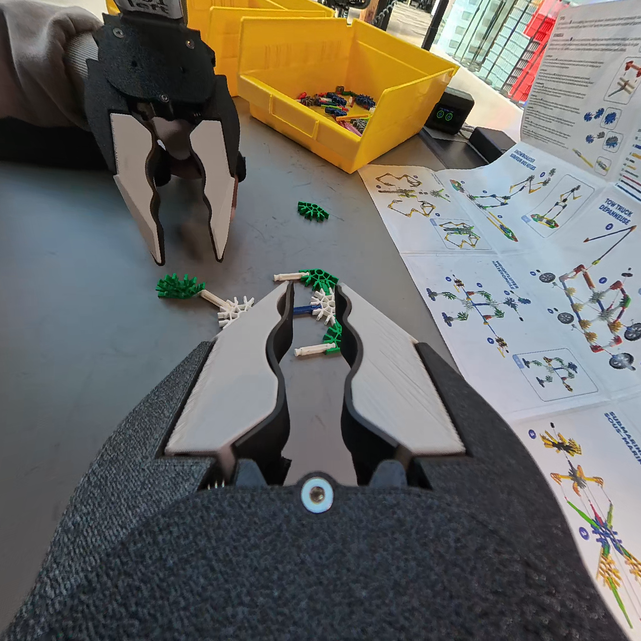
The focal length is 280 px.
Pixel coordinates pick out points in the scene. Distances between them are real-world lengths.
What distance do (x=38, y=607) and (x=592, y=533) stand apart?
28.6cm

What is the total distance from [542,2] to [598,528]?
5.604m

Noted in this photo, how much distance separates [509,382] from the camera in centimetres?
24.6

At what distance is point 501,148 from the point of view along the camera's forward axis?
502mm

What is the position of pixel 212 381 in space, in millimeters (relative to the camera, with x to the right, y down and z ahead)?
(-31, 17, 81)

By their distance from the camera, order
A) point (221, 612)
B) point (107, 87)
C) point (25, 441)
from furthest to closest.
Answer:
point (107, 87) → point (25, 441) → point (221, 612)

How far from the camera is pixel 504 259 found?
1.144ft

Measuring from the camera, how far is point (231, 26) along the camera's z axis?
0.357 m

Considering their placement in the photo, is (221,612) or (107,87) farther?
(107,87)

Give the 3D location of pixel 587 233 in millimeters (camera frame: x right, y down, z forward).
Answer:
(304, -100, 320)

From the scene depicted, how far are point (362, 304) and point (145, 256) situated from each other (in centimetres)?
20.8

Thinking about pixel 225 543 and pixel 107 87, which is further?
pixel 107 87

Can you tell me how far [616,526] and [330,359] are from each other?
22.6 centimetres

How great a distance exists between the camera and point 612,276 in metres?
0.292

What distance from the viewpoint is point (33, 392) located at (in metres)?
0.162

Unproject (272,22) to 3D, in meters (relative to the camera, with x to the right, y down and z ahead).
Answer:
(-0.063, -0.397, 0.364)

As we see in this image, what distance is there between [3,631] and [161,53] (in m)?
0.321

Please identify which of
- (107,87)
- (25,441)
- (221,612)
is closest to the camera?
(221,612)

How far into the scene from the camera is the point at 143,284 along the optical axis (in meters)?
0.218

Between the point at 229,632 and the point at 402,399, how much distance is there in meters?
0.055

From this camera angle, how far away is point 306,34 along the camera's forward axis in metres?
0.417

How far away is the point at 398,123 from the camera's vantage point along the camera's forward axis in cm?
39.4
